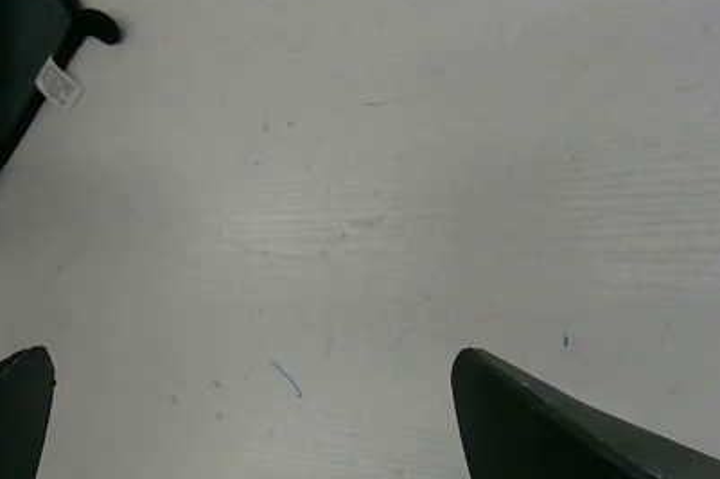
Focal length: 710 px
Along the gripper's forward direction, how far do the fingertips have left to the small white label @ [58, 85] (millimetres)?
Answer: 312 mm
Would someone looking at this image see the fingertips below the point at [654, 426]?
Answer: no
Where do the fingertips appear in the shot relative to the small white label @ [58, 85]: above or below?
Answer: below
